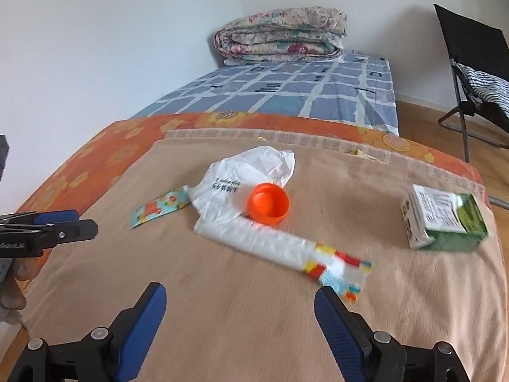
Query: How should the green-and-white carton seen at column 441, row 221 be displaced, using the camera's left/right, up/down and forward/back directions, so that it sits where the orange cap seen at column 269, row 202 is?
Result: left by 17.8 cm / up by 2.3 cm / forward by 9.7 cm
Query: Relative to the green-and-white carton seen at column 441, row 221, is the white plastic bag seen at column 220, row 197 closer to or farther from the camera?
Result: farther
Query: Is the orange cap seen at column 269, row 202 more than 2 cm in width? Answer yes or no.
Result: yes
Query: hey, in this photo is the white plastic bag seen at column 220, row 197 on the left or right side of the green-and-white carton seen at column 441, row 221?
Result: left
